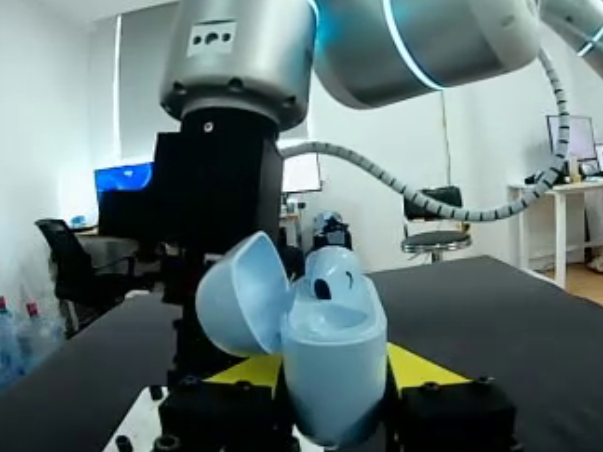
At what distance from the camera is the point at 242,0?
19.8cm

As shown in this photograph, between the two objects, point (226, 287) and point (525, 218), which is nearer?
point (226, 287)

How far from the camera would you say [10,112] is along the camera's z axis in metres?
1.931

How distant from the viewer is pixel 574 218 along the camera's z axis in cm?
261.2

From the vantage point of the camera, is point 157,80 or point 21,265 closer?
point 21,265

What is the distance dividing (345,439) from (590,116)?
362.3 cm

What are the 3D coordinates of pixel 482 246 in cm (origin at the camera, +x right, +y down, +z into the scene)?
(133.0, 16.6, 267.3)

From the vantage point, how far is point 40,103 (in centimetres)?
224.4

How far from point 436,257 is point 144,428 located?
6.027 feet

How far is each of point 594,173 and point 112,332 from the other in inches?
115.30

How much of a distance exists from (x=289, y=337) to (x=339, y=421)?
2.6cm

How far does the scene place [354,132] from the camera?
9.155ft

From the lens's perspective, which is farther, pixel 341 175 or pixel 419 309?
pixel 341 175

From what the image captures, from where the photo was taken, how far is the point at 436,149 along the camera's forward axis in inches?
107.92

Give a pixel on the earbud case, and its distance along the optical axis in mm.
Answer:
(335,348), 84 mm

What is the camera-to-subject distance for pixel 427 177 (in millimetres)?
2762

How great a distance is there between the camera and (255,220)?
20.1cm

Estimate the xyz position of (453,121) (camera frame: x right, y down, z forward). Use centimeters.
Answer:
(113.0, -77.5, 270.6)
